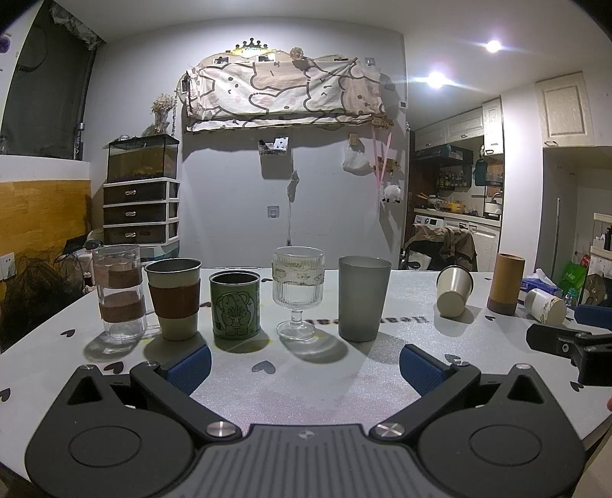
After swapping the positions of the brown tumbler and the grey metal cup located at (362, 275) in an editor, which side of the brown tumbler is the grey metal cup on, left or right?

right

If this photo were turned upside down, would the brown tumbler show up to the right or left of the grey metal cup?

left

